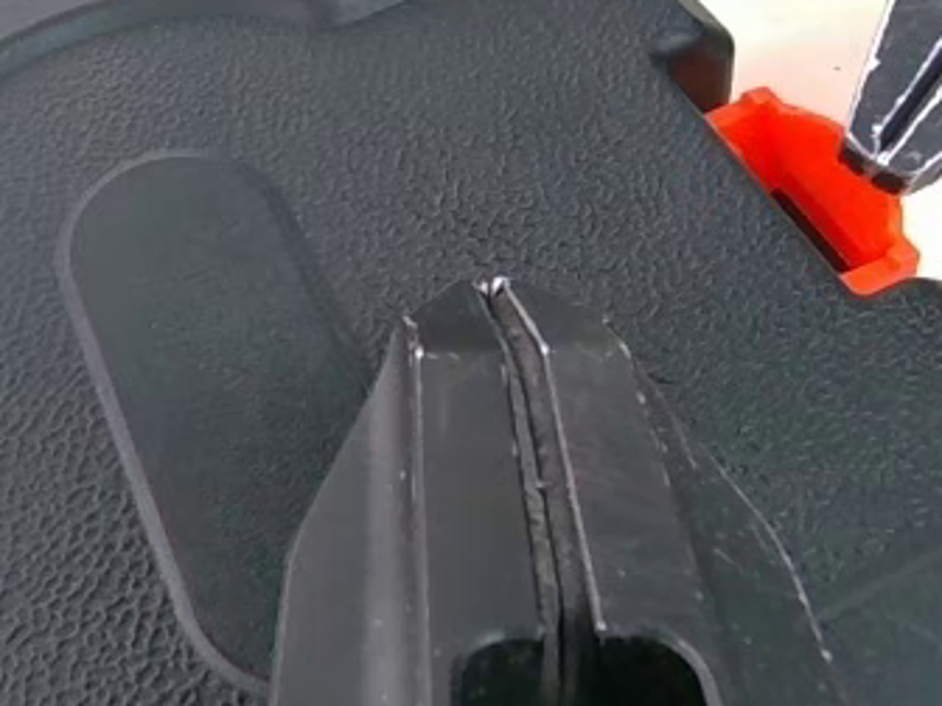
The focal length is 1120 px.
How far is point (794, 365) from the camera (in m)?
0.109
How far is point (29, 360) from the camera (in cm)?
10.8
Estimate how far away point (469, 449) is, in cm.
6.8
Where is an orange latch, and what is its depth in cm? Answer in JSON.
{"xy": [817, 175], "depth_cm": 11.6}
